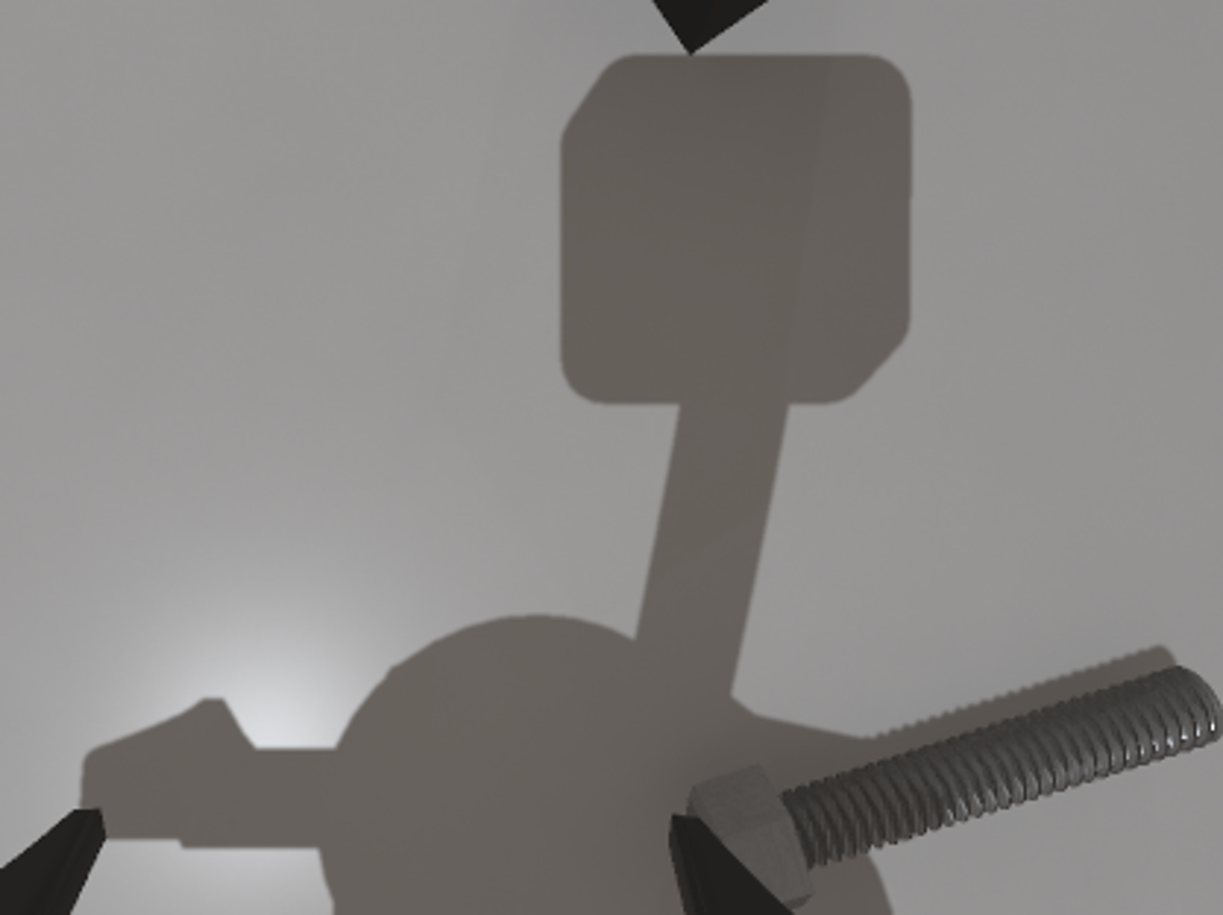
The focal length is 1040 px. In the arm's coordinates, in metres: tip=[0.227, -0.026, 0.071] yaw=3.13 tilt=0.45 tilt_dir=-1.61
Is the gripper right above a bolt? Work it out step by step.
Bolt: pixel (954, 778)
Where the gripper would land: (402, 761)
Gap right in the image ≈ 0.078 m
Gap up in the image ≈ 0.002 m
Image right, in the arm's axes = (cos(yaw), sin(yaw)) = (cos(3.13), sin(3.13)) = (-1.000, 0.012)
Image up, in the arm's axes = (-sin(yaw), cos(yaw)) = (-0.012, -1.000)
Move = gap right × image right + gap up × image up = 0.078 × (-1.000, 0.012) + 0.002 × (-0.012, -1.000) = (-0.078, -0.001) m
New position = tip + move = (0.227, -0.026) + (-0.078, -0.001) = (0.149, -0.027) m
Length of the move = √((-0.078)² + (-0.001)²) = 0.078 m
Lined up (within 0.02 m)? 0.078 ≥ 0.02, so no
